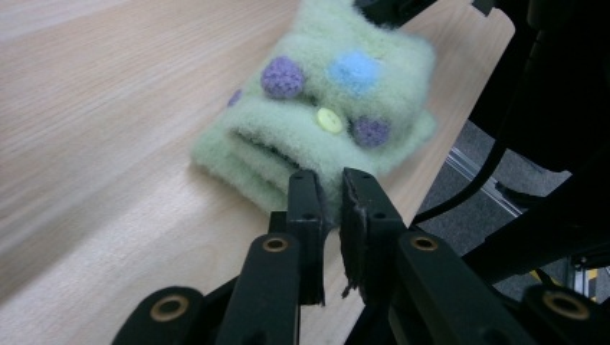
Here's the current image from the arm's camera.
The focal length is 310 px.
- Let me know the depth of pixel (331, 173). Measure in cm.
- That's 9.7 cm.
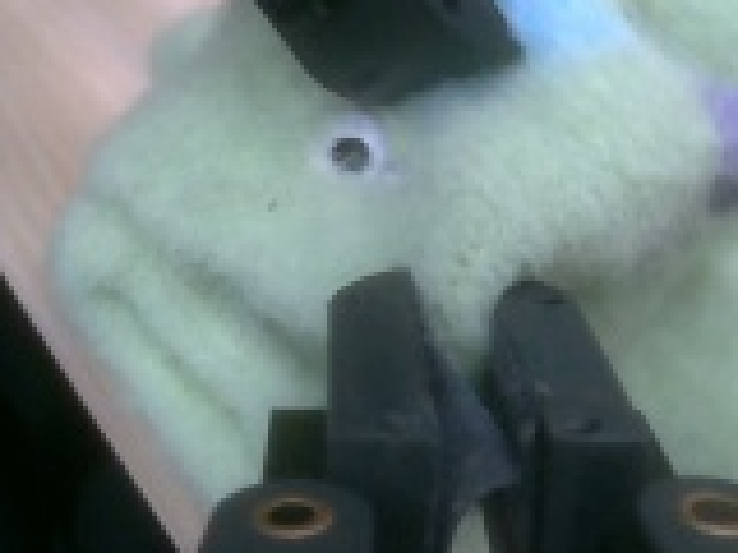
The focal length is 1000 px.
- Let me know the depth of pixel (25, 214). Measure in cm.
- That's 17.6 cm.
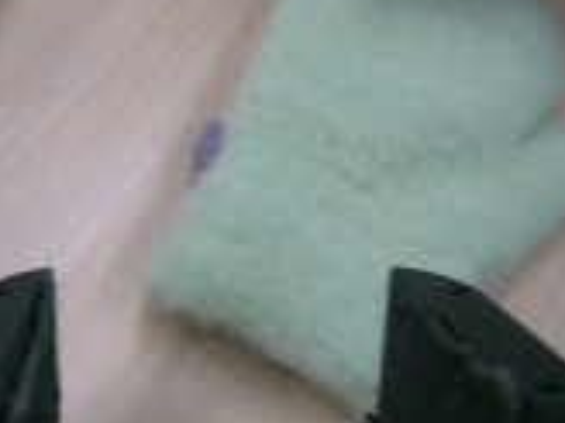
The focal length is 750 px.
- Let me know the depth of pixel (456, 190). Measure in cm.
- That's 15.8 cm.
